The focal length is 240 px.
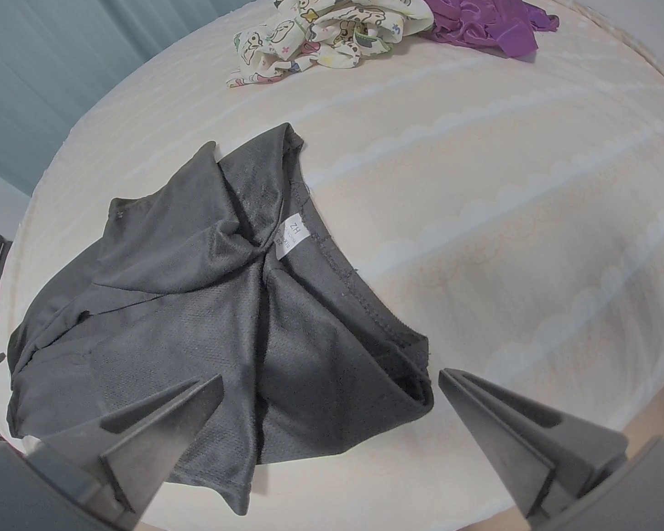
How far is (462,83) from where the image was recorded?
16.7 cm

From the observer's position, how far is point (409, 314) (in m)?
0.12

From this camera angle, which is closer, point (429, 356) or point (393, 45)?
point (429, 356)

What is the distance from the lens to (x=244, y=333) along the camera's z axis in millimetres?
120

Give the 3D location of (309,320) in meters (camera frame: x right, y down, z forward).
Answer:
(-0.011, 0.028, 0.117)

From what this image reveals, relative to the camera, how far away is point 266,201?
15.6 cm

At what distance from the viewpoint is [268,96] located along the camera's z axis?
214mm

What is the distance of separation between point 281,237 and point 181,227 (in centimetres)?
8.6

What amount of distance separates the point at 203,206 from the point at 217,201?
0.51 inches

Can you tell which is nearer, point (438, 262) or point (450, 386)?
point (450, 386)

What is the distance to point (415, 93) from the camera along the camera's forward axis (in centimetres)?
17.2

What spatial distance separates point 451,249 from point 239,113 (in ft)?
0.80

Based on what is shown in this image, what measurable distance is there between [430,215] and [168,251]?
0.590 ft

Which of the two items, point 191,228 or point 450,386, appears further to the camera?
point 191,228

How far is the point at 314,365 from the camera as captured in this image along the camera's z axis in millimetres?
110

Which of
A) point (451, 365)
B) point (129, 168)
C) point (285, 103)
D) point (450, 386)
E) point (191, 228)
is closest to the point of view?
point (450, 386)

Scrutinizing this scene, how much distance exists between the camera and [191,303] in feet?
0.44

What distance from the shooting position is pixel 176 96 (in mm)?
300

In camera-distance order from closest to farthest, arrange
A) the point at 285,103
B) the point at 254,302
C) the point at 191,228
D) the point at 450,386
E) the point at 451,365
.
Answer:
the point at 450,386
the point at 451,365
the point at 254,302
the point at 191,228
the point at 285,103

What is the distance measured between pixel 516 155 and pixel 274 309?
190mm

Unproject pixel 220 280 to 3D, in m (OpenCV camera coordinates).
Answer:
(-0.068, 0.009, 0.136)

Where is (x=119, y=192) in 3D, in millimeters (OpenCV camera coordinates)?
(-269, -91, 227)

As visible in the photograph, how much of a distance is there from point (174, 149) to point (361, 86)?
0.22 metres
